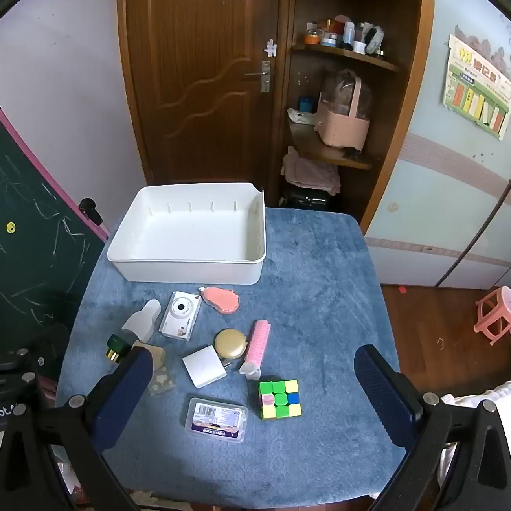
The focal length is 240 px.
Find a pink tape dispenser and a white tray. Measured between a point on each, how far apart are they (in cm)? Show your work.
Pink tape dispenser: pixel (223, 300), depth ≈ 44.1 cm
White tray: pixel (203, 233), depth ≈ 56.2 cm
Gap in the image plane ≈ 16.1 cm
Depth gap = 56.2 − 44.1 = 12.1 cm
Total distance = √(gap in the image plane² + depth gap²) = √(16.1² + 12.1²) = 20.1 cm
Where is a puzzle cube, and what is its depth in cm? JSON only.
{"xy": [280, 401], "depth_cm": 30.6}
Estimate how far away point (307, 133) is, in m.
0.892
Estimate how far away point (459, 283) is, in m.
1.240
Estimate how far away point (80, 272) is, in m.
0.580
